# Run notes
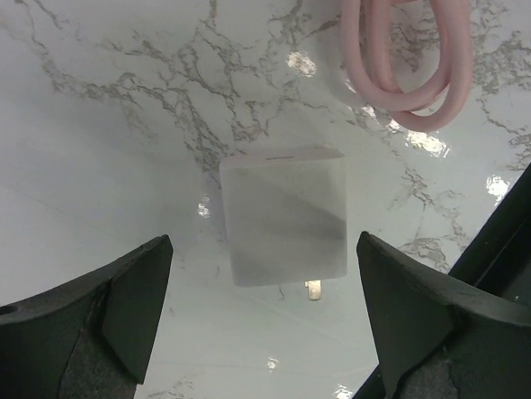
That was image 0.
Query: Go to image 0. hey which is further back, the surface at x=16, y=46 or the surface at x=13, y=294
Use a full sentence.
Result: Between the surface at x=13, y=294 and the surface at x=16, y=46, the one that lies farther from the camera is the surface at x=13, y=294.
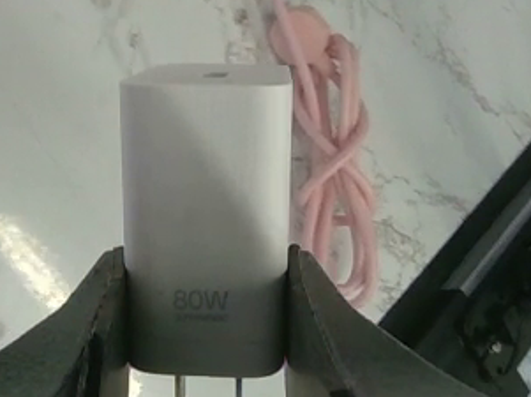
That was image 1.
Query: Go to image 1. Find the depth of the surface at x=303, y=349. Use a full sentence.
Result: Along the camera's viewing axis, the surface at x=303, y=349 is 11.5 cm out.
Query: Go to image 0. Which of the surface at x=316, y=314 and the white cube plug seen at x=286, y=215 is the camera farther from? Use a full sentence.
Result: Measured from the camera, the farther of the surface at x=316, y=314 and the white cube plug seen at x=286, y=215 is the surface at x=316, y=314.
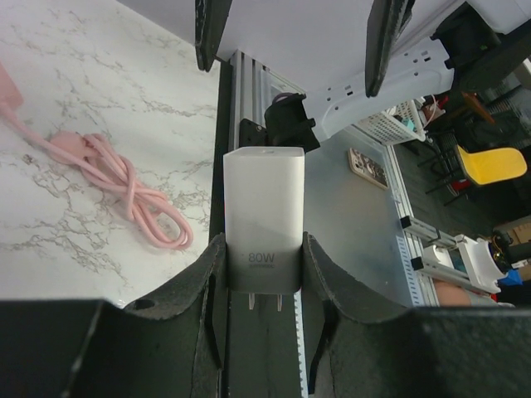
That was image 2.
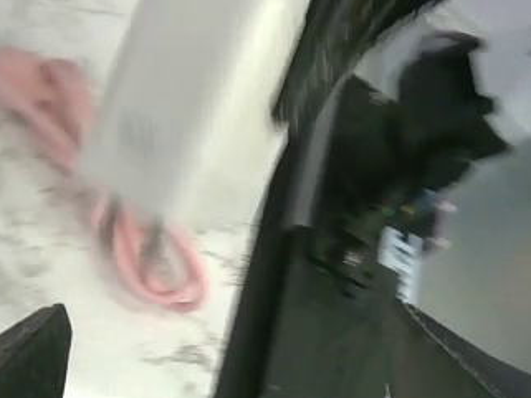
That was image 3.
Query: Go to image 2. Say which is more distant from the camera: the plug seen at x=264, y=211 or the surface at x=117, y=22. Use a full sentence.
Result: Seen from the camera, of the plug seen at x=264, y=211 and the surface at x=117, y=22 the further one is the surface at x=117, y=22.
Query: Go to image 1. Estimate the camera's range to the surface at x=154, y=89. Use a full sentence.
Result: The surface at x=154, y=89 has a depth from the camera of 11.9 cm.
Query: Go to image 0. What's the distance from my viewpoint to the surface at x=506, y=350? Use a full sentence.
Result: Relative to the camera, the surface at x=506, y=350 sits at a depth of 5.7 cm.
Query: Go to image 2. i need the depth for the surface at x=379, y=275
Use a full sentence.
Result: The distance from the camera to the surface at x=379, y=275 is 68.0 cm.
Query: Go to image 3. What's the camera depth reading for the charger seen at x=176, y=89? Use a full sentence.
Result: The distance between the camera and the charger seen at x=176, y=89 comes out to 14.0 cm.
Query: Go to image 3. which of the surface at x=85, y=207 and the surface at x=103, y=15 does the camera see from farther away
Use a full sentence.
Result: Of the pair the surface at x=85, y=207 and the surface at x=103, y=15, the one farther out is the surface at x=103, y=15.
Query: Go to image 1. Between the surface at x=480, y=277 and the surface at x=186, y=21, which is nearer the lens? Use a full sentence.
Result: Of the surface at x=186, y=21 and the surface at x=480, y=277, the one in front from the camera's view is the surface at x=186, y=21.
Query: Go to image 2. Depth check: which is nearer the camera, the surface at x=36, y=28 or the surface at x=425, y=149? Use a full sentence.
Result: Between the surface at x=36, y=28 and the surface at x=425, y=149, the one that comes first in depth is the surface at x=36, y=28.
